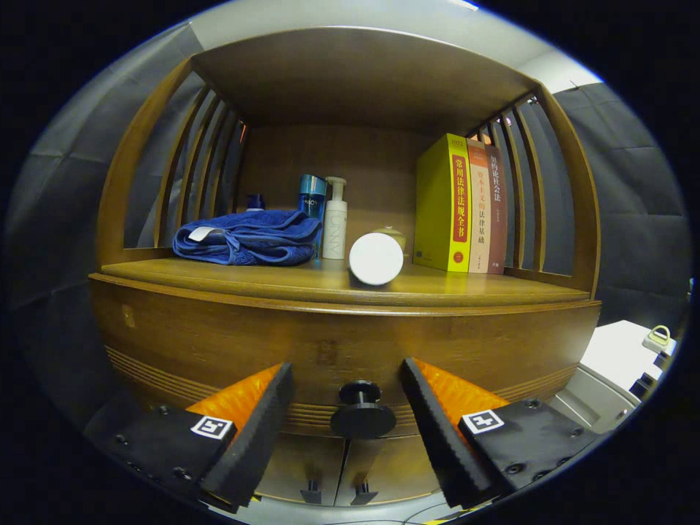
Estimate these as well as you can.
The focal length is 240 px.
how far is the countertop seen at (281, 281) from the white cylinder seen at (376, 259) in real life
about 0.073 m
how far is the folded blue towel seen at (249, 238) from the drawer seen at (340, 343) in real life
about 0.182 m
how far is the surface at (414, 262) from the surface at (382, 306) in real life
about 0.377 m
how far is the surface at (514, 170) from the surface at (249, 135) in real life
about 0.632 m
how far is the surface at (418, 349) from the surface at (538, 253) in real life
about 0.287 m
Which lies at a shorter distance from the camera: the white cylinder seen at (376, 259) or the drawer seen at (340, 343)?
the drawer
